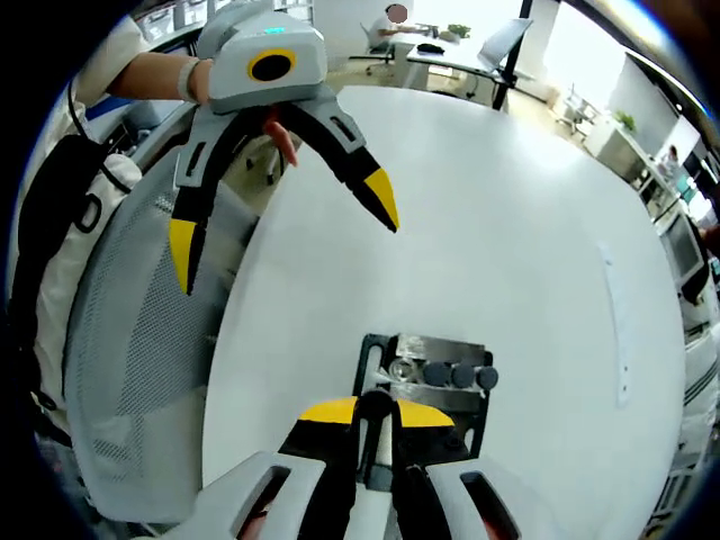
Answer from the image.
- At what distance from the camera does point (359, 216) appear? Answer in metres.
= 0.292
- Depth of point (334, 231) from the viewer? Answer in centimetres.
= 28.3
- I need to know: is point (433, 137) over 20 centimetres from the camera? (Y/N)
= Y
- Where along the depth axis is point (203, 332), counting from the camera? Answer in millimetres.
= 238
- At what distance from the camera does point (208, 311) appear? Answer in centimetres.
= 24.7
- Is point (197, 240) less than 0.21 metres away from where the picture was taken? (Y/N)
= Y
